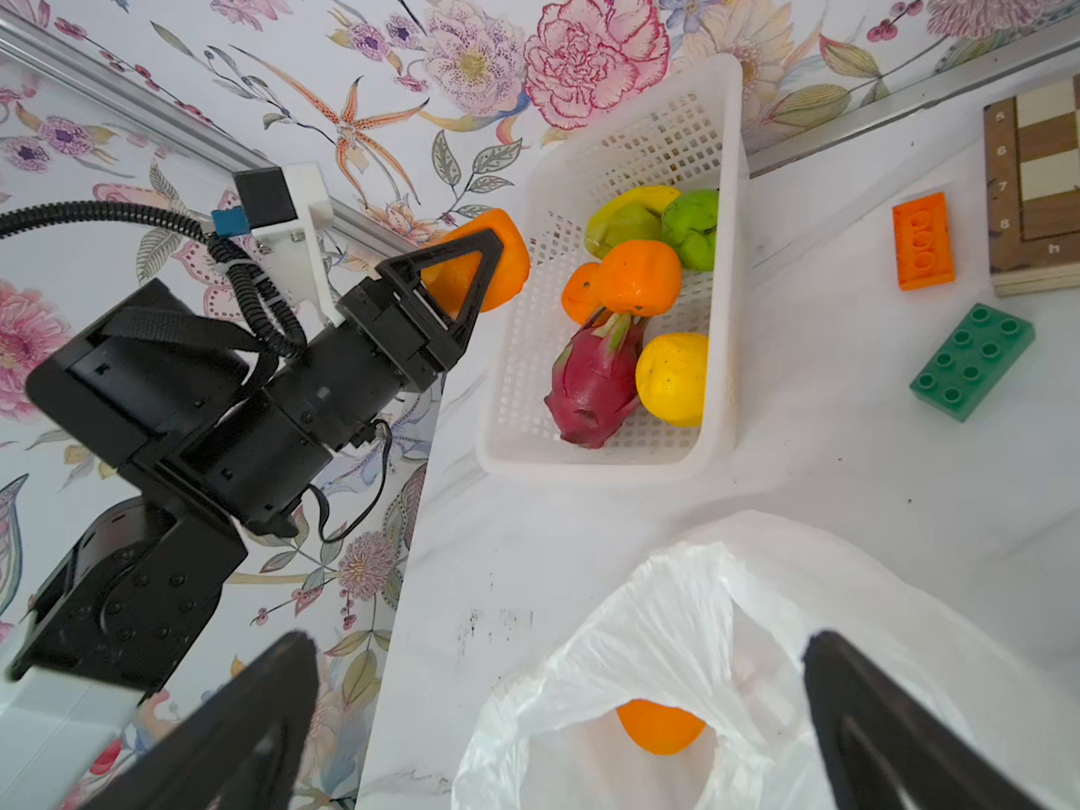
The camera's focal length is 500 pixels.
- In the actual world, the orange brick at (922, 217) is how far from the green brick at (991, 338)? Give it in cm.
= 10.4
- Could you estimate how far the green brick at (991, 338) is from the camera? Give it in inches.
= 12.1
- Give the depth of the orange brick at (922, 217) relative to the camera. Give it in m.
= 0.364
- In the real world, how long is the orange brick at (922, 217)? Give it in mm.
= 64
